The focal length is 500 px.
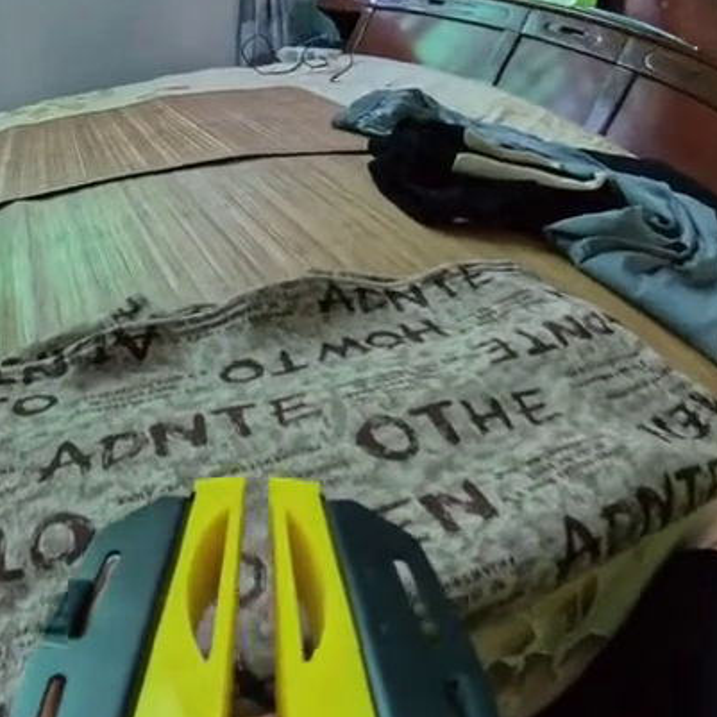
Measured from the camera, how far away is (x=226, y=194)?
2.260 ft

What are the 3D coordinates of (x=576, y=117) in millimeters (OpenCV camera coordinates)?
(531, -593, 1132)

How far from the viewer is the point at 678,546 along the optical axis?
1.107 ft

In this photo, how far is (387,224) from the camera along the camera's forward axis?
0.657 m

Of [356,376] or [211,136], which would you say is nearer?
[356,376]

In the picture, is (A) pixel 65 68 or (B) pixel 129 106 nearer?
(B) pixel 129 106

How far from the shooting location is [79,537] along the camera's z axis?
22.6 cm

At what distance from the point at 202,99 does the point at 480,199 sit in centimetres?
91.4

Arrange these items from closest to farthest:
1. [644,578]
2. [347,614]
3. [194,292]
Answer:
[347,614]
[644,578]
[194,292]

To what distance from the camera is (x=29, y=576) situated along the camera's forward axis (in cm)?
20.1

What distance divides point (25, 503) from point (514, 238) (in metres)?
0.657

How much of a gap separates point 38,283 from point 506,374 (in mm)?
463

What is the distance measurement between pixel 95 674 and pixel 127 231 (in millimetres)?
605

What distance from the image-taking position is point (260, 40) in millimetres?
2186

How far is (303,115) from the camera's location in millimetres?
1120

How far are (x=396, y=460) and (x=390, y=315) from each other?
0.193 metres

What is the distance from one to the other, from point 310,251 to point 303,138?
0.489m

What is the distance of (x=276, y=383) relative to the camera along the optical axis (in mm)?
367

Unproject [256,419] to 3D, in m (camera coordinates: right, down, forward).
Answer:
(-0.066, 0.038, 0.323)

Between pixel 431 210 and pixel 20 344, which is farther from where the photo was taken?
pixel 431 210

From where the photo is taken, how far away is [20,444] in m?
0.274

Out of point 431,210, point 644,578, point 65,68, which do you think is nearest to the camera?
point 644,578

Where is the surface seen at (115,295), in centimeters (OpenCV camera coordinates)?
(-23.2, -7.0, 45.9)
